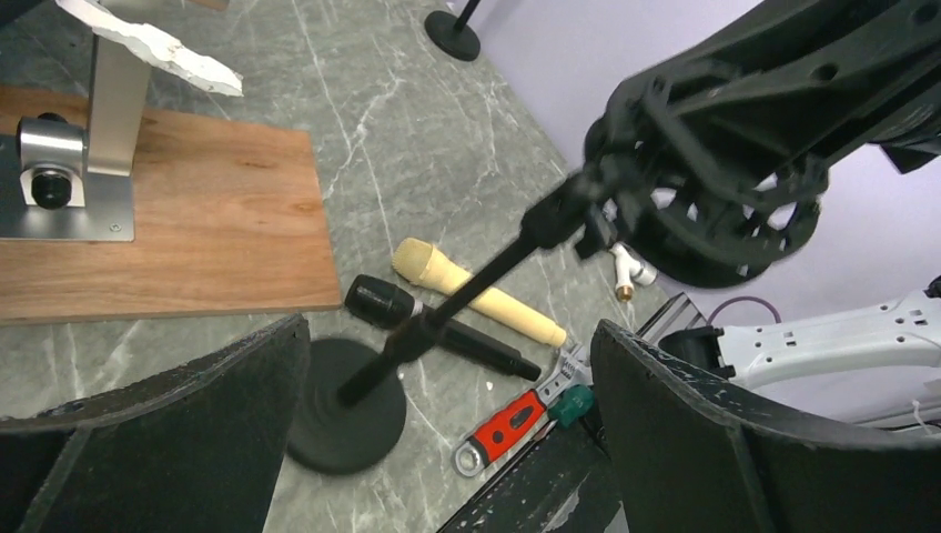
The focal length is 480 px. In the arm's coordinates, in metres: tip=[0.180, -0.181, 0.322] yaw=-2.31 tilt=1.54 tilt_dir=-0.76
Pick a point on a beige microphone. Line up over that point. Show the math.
Beige microphone: at (423, 265)
Going straight down, the gripper lands at: (255, 497)
Error right in the image ≈ 0.105 m
Error up in the image ≈ 0.234 m
Image right, in the arm's axes = (cos(yaw), sin(yaw)) = (cos(-2.31), sin(-2.31)) = (-0.674, -0.739)
Image up, in the arm's axes = (-sin(yaw), cos(yaw)) = (0.739, -0.674)
Move = error right · image right + error up · image up = 0.105 · (-0.674, -0.739) + 0.234 · (0.739, -0.674) = (0.102, -0.235) m
Target = tip + move = (0.180, -0.181) + (0.102, -0.235) = (0.282, -0.416) m
Distance to move = √(0.102² + (-0.235)²) = 0.256 m
Lined up before the move (within 0.02 m)? 0.256 ≥ 0.02, so no
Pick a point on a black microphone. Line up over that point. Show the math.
Black microphone: at (381, 304)
Going straight down, the gripper lands at: (255, 497)
Error right in the image ≈ 0.066 m
Error up in the image ≈ 0.177 m
Image right, in the arm's axes = (cos(yaw), sin(yaw)) = (cos(-2.31), sin(-2.31)) = (-0.674, -0.739)
Image up, in the arm's axes = (-sin(yaw), cos(yaw)) = (0.739, -0.674)
Move = error right · image right + error up · image up = 0.066 · (-0.674, -0.739) + 0.177 · (0.739, -0.674) = (0.086, -0.168) m
Target = tip + move = (0.180, -0.181) + (0.086, -0.168) = (0.266, -0.349) m
Distance to move = √(0.086² + (-0.168)²) = 0.189 m
Lined up before the move (within 0.02 m)? 0.189 ≥ 0.02, so no
